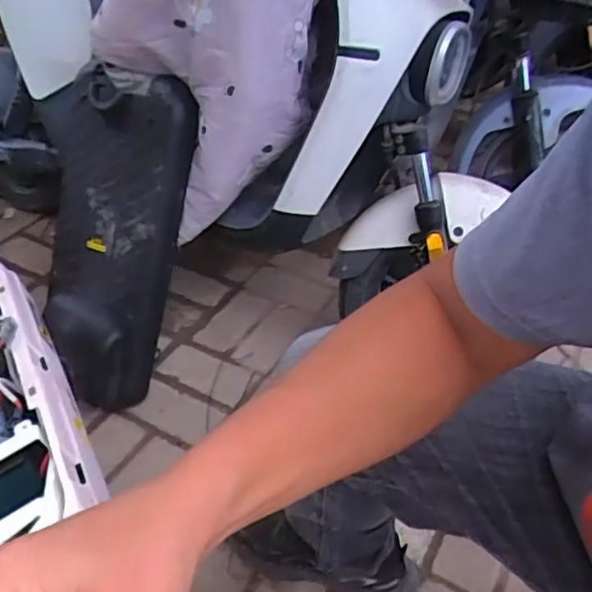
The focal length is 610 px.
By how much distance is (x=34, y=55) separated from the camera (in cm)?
111.0

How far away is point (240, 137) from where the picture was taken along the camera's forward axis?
86.1 centimetres

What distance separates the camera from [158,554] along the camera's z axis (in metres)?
0.253

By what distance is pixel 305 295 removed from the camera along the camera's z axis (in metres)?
1.308

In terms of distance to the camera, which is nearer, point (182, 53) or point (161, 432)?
point (182, 53)

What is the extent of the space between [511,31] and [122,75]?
0.805m

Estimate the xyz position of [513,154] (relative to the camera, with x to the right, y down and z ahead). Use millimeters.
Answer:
(464, -302, 1307)

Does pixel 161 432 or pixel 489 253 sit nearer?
pixel 489 253

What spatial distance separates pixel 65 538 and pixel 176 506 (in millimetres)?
47

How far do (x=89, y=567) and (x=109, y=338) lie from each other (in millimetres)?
825

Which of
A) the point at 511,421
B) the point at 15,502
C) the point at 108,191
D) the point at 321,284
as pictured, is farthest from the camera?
the point at 321,284

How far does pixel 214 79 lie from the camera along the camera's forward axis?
84.1 cm

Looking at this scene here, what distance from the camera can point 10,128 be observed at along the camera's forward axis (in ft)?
4.339

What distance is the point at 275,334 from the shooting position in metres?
1.236

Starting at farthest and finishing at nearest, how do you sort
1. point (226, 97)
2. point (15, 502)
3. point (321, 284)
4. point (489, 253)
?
point (321, 284), point (226, 97), point (15, 502), point (489, 253)

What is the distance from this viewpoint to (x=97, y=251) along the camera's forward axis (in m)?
1.025

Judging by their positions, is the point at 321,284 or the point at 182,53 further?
the point at 321,284

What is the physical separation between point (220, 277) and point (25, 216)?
55.4 cm

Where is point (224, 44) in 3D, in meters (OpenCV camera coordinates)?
(-0.093, -0.326, 0.795)

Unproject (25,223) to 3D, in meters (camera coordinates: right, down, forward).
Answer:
(-0.662, -0.178, 1.502)

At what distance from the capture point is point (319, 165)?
3.033ft

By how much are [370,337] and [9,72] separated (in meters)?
1.341

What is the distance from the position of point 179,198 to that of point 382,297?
626 millimetres
